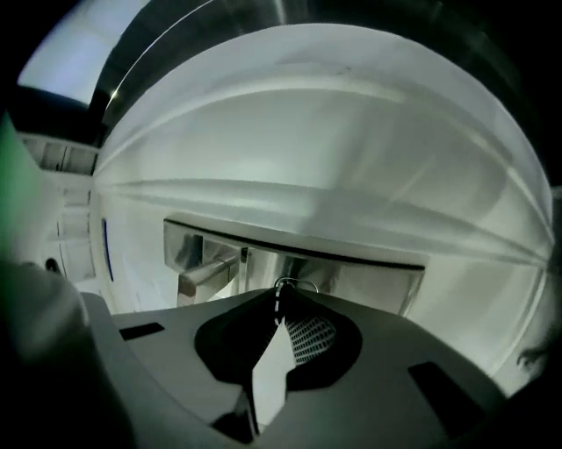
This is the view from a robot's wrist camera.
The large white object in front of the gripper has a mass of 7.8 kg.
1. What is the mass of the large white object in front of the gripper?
The large white object has a mass of 7.8 kg.
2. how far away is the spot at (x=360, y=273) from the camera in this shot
4.1 in
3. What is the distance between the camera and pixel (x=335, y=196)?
3.3 in
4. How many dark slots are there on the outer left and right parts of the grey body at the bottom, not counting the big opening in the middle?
Two dark slots
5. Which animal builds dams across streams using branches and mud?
The beaver
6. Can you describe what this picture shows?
A wide-angle view over a grey gripper shows a large, smooth white surface with a shiny metallic strip across its lower part.
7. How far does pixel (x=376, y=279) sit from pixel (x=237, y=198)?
5.5 in
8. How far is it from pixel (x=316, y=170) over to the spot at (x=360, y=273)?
3.7 in
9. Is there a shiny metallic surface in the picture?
Yes, there is a shiny metallic surface set against the white one.
